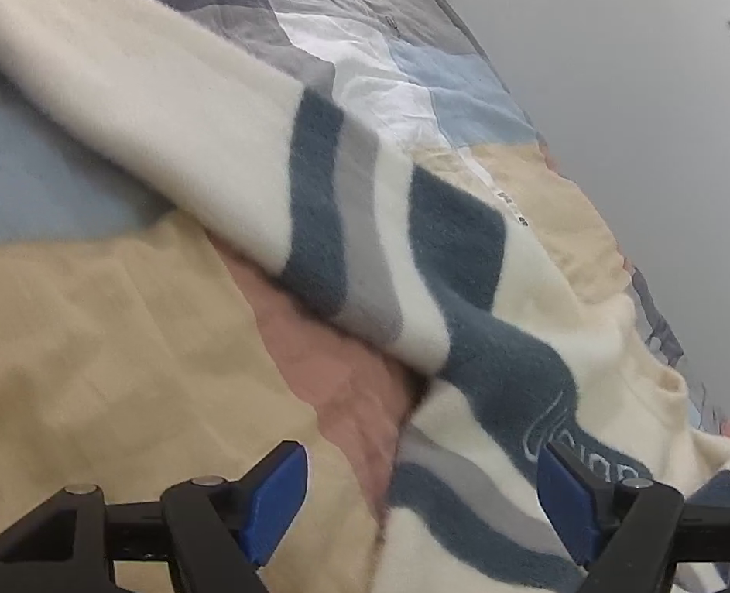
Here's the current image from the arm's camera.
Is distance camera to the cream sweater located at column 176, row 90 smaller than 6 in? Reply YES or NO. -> NO
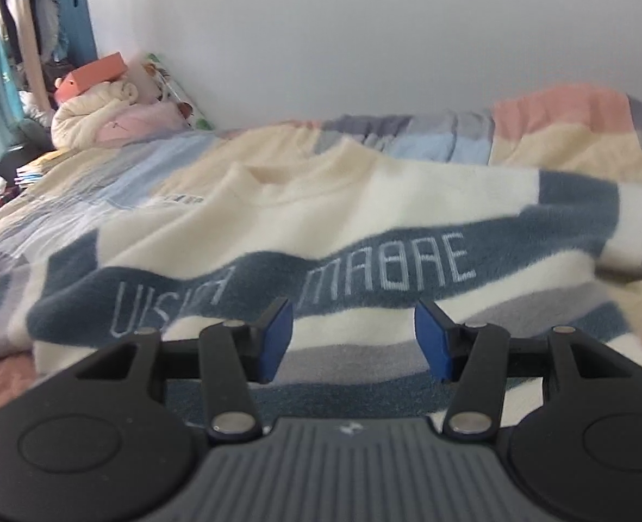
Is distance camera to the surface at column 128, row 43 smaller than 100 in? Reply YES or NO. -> YES
